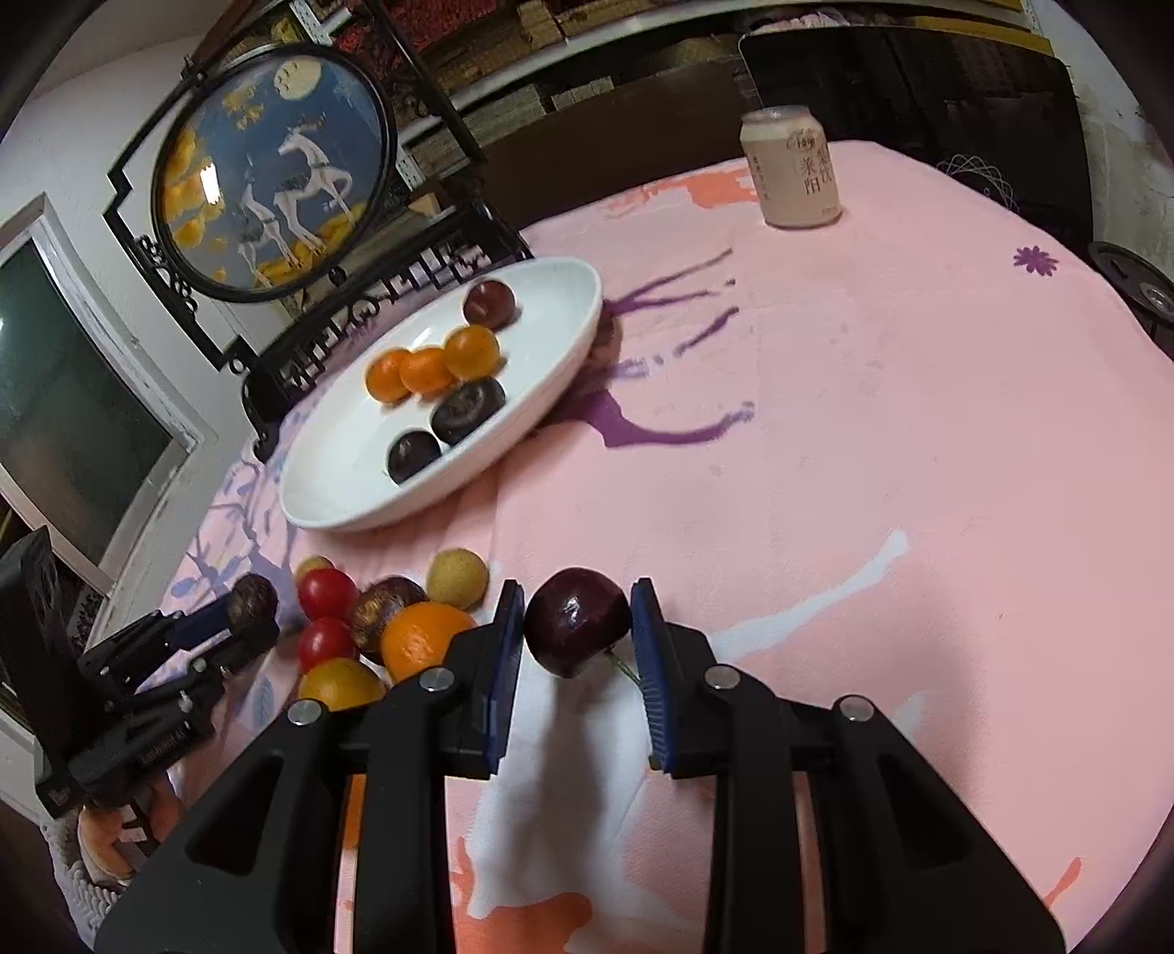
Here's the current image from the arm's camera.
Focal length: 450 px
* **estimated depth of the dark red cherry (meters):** 0.114
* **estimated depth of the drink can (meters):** 0.230
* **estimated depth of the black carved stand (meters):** 0.311
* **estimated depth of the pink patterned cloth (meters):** 0.140
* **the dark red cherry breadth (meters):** 0.031
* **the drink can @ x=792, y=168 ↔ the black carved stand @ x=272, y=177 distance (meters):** 0.489
